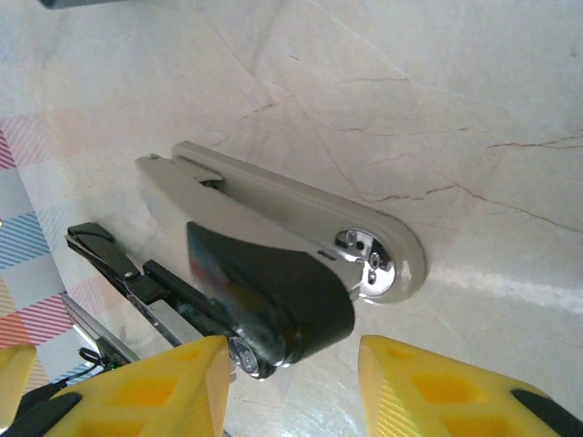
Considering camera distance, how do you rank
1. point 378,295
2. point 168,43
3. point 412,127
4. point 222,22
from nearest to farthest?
1. point 412,127
2. point 378,295
3. point 222,22
4. point 168,43

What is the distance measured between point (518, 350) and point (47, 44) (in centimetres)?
39.7

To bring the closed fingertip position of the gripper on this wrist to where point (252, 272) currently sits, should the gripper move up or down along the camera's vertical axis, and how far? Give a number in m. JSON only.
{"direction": "up", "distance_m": 0.019}

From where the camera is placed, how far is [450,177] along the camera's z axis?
113mm

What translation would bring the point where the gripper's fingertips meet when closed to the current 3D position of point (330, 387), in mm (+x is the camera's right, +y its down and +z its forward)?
(22, 57, 103)

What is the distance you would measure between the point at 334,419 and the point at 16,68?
0.479 metres

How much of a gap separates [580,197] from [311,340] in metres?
0.079

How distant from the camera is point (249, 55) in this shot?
0.153 meters

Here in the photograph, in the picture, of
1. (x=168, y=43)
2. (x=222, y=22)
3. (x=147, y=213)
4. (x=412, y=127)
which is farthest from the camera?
(x=147, y=213)

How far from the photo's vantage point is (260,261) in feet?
0.363

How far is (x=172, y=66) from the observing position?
194mm

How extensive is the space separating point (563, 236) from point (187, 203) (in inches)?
4.97

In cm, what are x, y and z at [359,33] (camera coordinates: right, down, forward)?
(2.4, -6.1, 11.7)

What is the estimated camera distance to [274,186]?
0.159 m

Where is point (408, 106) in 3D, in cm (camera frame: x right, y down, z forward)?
(3.9, -3.6, 11.4)

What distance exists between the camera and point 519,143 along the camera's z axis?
9.7 cm

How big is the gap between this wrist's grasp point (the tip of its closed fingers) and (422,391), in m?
0.034

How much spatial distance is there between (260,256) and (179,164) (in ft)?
0.357

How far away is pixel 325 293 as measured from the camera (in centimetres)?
10.0

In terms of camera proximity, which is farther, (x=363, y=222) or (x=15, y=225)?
(x=15, y=225)

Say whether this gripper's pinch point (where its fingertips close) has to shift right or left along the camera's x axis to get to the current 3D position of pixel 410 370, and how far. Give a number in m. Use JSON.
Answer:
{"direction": "right", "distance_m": 0.023}

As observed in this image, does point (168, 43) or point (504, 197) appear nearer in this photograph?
point (504, 197)

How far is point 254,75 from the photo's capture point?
0.508 feet

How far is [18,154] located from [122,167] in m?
0.385

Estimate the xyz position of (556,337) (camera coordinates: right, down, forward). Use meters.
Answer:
(0.081, 0.036, 0.107)

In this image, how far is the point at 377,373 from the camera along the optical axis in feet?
0.241

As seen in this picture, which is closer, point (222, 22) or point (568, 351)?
point (568, 351)
